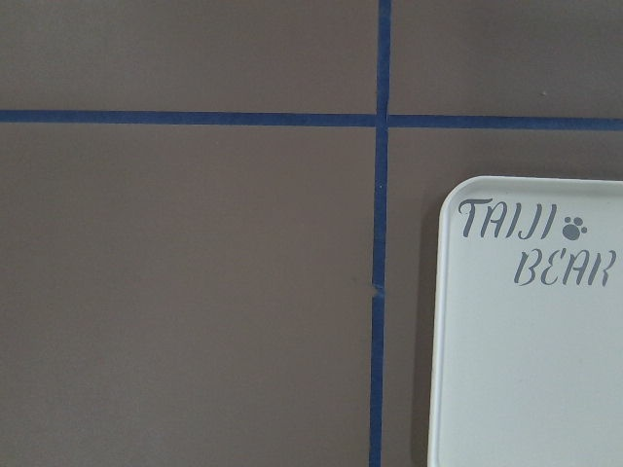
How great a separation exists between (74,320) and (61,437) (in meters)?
0.100

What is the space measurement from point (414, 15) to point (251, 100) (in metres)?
0.145

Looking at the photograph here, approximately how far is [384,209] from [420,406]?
0.540ft

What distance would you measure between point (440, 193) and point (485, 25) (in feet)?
0.446

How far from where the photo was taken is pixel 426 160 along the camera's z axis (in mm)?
362

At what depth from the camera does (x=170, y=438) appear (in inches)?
14.80

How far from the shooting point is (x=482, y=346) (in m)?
0.368

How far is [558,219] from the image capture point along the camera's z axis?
0.363 m

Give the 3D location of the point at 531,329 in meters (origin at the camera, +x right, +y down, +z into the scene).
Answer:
(0.178, 0.076, 0.367)

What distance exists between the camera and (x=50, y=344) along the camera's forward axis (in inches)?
14.65

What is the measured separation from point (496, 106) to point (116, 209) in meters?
0.316

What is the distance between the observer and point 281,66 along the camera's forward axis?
35.9cm

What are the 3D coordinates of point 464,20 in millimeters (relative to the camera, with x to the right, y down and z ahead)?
(120, -170, 356)

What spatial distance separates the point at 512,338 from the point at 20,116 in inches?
17.14

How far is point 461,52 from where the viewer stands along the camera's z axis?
1.173 feet

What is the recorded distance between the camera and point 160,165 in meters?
0.364

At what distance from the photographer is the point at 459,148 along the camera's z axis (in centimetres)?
36.2

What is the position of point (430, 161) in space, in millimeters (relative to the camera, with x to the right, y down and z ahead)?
(95, -59, 362)
